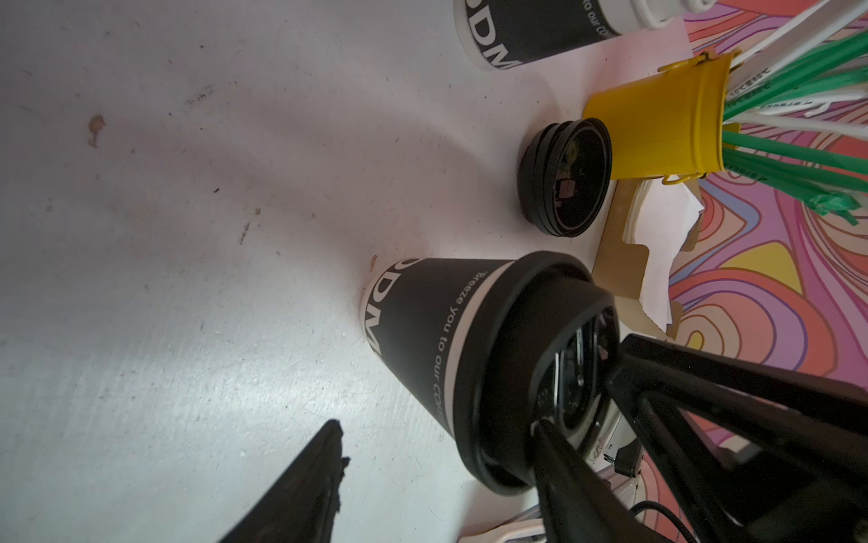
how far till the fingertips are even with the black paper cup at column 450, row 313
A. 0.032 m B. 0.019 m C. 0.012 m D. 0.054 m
A.
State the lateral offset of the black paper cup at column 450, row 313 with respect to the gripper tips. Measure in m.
0.006 m right
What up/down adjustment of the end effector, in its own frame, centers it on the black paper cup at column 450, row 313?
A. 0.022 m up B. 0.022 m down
A.
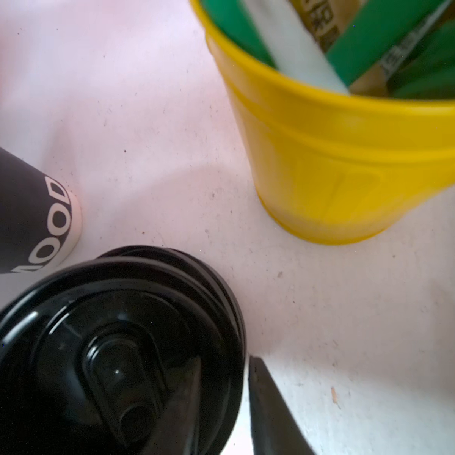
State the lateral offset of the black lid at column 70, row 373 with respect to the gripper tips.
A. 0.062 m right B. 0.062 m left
B.
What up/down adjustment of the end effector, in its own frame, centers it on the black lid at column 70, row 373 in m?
0.007 m down
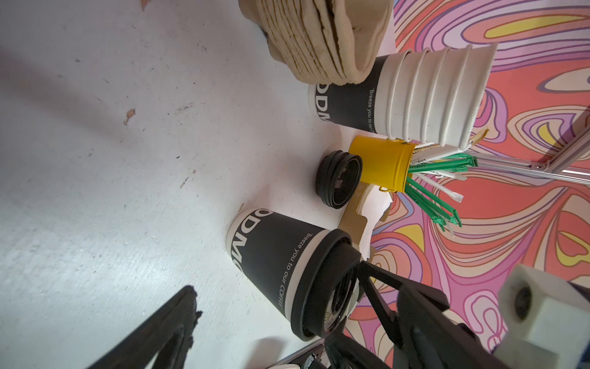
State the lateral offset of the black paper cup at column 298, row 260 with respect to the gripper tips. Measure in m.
0.002 m right
